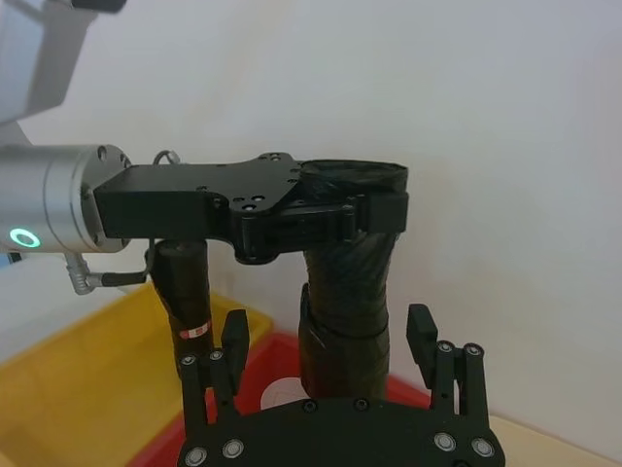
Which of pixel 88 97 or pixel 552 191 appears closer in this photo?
pixel 552 191

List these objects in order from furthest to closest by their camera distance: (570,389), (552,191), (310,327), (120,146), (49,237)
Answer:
(120,146), (570,389), (552,191), (310,327), (49,237)

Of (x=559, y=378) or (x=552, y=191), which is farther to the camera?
(x=559, y=378)

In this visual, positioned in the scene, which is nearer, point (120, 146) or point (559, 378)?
point (559, 378)

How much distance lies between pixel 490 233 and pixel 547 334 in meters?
0.084

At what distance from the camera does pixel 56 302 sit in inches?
21.12

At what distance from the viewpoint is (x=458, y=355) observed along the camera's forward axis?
0.487 ft

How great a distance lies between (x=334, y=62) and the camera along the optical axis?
290 millimetres

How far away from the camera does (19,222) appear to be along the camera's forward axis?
0.164 meters

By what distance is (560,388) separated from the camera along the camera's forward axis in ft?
0.923

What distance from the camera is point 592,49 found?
21.1cm

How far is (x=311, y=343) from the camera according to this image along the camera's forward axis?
21.5cm

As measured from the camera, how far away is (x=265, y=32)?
312 mm

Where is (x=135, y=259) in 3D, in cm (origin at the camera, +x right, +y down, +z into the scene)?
(-25.1, 3.6, 53.9)

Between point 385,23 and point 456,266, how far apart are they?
0.602 ft

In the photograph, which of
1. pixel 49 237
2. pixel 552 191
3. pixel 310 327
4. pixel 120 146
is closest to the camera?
pixel 49 237

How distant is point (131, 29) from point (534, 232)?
16.50 inches

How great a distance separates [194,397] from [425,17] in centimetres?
25.8

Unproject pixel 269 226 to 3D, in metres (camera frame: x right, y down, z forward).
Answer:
(-0.018, -0.003, 0.160)

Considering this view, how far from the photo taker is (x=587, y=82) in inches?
8.53

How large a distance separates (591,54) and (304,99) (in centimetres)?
19.3

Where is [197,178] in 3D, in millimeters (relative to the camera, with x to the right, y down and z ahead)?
(-57, -28, 190)

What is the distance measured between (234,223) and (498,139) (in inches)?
7.38
